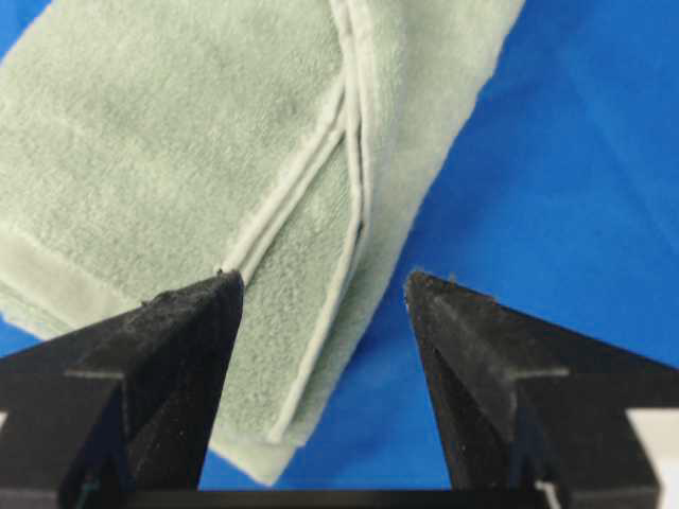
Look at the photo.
1. What distance separates the surface at (480, 450) from the camera? Say it as you would aloud.
Five inches
2. What distance separates the surface at (29, 403) from the camera? Say it as you would aloud.
Three inches
3. What distance separates the surface at (579, 434) from the camera? Say it as you would aloud.
Three inches
4. What distance separates the surface at (122, 252) from the camera? Say it as you would aloud.
Ten inches
5. What distance separates the surface at (277, 134) from the camera? Say it as you would aloud.
Ten inches
